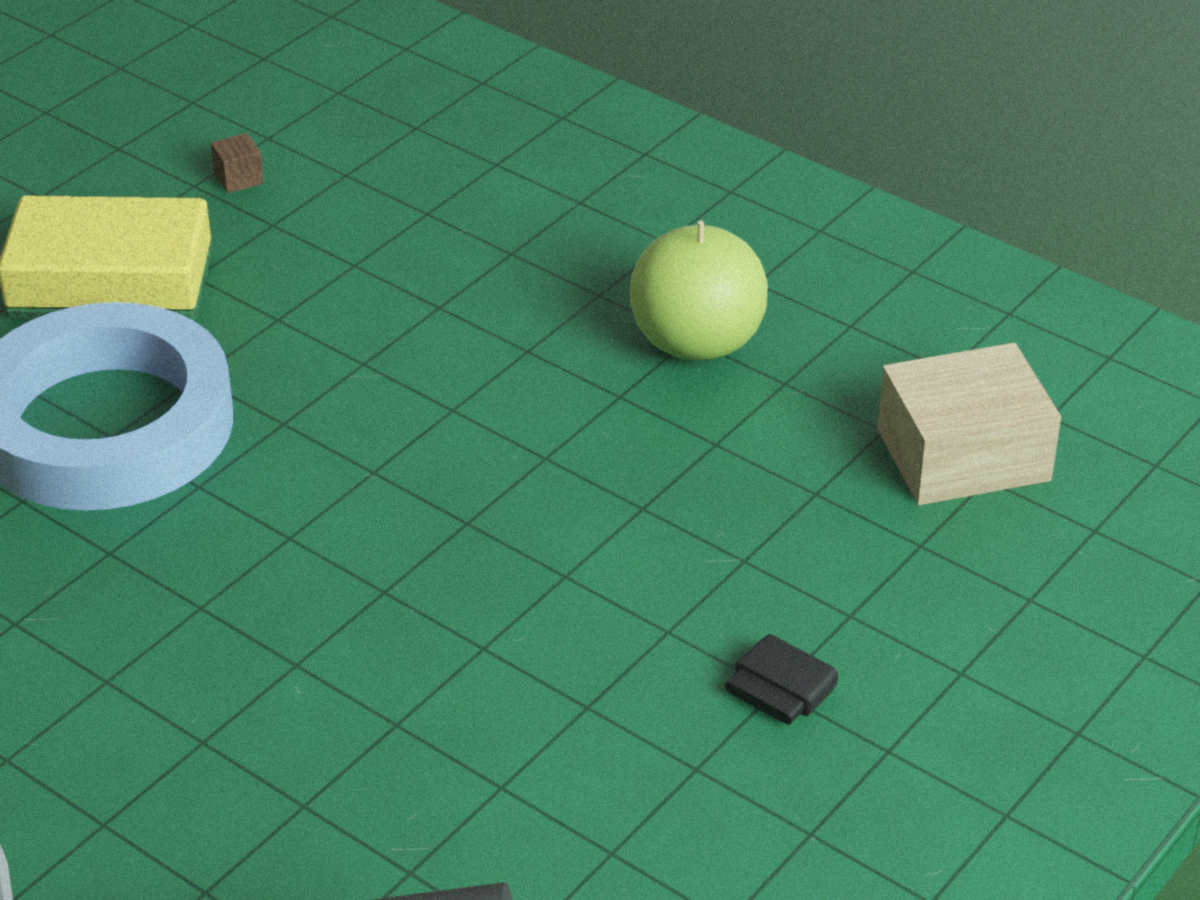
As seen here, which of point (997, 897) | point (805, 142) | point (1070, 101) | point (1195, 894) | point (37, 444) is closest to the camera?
point (997, 897)

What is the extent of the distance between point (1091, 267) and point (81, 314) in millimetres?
573

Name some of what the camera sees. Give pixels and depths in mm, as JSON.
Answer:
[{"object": "sponge", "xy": [105, 254], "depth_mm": 1184}]

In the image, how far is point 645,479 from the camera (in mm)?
1114

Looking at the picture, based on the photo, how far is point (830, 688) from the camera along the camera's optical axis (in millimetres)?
1014

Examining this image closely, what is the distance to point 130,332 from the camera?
3.788 ft

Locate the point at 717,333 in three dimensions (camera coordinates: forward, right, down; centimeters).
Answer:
(114.4, 5.1, -5.1)

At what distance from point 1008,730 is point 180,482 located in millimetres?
361

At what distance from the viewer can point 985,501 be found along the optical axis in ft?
3.621

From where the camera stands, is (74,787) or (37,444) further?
(37,444)

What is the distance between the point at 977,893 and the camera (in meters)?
0.945

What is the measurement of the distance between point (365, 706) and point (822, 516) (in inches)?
8.39

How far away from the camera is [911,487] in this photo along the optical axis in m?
1.107

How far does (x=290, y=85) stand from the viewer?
1.343 metres

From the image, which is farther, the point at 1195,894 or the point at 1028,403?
the point at 1195,894

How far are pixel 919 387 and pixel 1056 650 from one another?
0.133 meters

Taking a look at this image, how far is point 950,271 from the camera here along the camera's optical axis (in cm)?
122.5

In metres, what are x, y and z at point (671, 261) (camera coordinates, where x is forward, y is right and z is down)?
(1.142, 0.031, -0.082)
